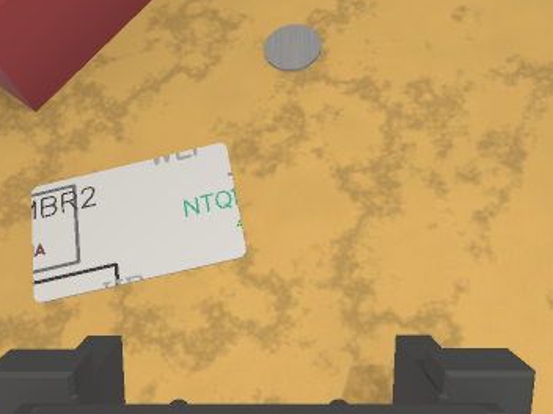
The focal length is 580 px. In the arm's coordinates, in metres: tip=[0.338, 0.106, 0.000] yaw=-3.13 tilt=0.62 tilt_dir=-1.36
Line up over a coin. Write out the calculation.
Coin: at (292, 47)
Where the gripper would land if it went straight down: (271, 388)
Offset right in the image ≈ 0.012 m
Offset up in the image ≈ 0.149 m
Image right, in the arm's axes = (cos(yaw), sin(yaw)) = (cos(-3.13), sin(-3.13)) = (-1.000, -0.012)
Image up, in the arm's axes = (-sin(yaw), cos(yaw)) = (0.012, -1.000)
Move = offset right × image right + offset up × image up = 0.012 × (-1.000, -0.012) + 0.149 × (0.012, -1.000) = (-0.010, -0.149) m
Goal = tip + move = (0.338, 0.106) + (-0.010, -0.149) = (0.328, -0.043) m
Distance to move = √((-0.010)² + (-0.149)²) = 0.149 m
Already lined up (within 0.02 m)? 0.149 ≥ 0.02, so no
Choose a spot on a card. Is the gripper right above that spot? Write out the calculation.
Card: at (135, 223)
Where the gripper would land if it went straight down: (271, 388)
Offset right in the image ≈ -0.054 m
Offset up in the image ≈ 0.069 m
Image right, in the arm's axes = (cos(yaw), sin(yaw)) = (cos(-3.13), sin(-3.13)) = (-1.000, -0.012)
Image up, in the arm's axes = (-sin(yaw), cos(yaw)) = (0.012, -1.000)
Move = offset right × image right + offset up × image up = -0.054 × (-1.000, -0.012) + 0.069 × (0.012, -1.000) = (0.055, -0.068) m
Goal = tip + move = (0.338, 0.106) + (0.055, -0.068) = (0.393, 0.038) m
Distance to move = √(0.055² + (-0.068)²) = 0.087 m
Lined up (within 0.02 m)? 0.087 ≥ 0.02, so no
